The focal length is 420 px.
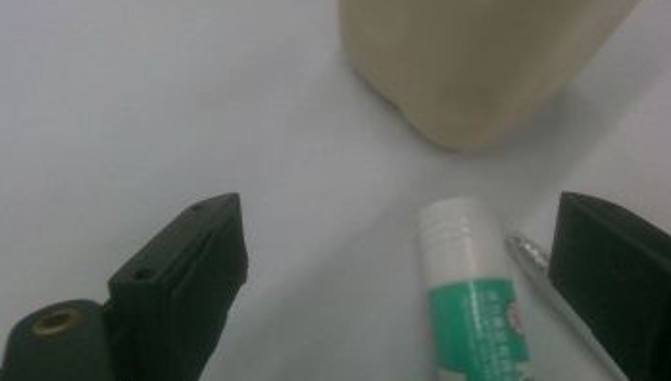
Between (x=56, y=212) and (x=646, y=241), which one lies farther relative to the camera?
(x=56, y=212)

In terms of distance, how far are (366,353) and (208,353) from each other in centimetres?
6.3

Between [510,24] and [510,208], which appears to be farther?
[510,208]

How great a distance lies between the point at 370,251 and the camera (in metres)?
0.143

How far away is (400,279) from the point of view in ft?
0.455

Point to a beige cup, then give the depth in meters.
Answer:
(479, 37), 0.103 meters

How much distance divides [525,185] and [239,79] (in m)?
0.121

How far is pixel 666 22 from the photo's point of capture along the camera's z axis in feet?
0.631

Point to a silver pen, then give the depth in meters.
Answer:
(539,254), 0.134 meters

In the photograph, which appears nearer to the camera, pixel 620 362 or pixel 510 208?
pixel 620 362

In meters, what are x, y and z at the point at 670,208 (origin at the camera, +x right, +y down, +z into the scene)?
(0.127, 0.007, 0.150)

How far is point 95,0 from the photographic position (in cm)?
19.1

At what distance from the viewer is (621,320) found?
73 mm

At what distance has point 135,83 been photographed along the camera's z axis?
17.2cm

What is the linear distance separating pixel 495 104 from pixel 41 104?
0.552ft

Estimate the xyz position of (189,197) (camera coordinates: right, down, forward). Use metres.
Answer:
(-0.052, 0.002, 0.151)

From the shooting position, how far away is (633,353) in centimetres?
7.0

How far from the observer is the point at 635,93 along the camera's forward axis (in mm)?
174

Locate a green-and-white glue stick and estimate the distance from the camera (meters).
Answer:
[473, 322], 0.109 meters

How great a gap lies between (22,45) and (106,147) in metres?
0.067
